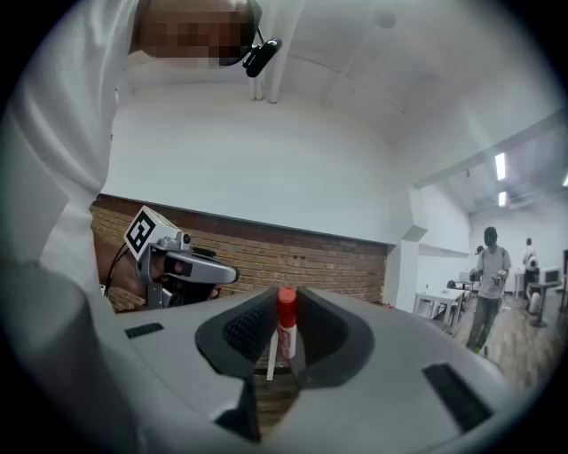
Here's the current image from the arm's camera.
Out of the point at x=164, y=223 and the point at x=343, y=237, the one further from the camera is the point at x=343, y=237.
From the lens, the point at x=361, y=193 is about 122.3 cm away.
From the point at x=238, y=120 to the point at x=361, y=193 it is 144.2 cm.
